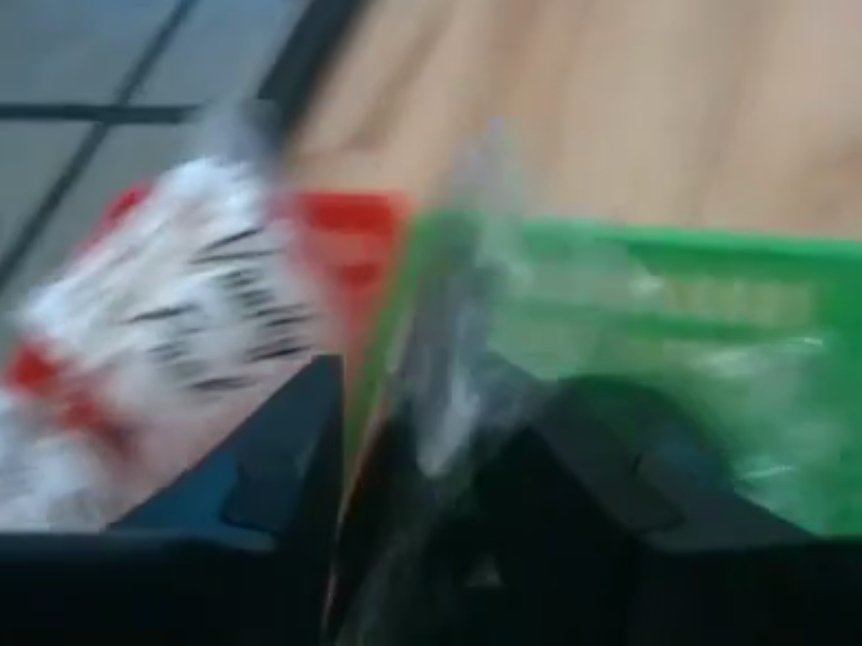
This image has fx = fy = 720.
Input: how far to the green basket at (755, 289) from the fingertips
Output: 9.5 centimeters away.
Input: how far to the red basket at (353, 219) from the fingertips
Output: 9.8 centimeters away.
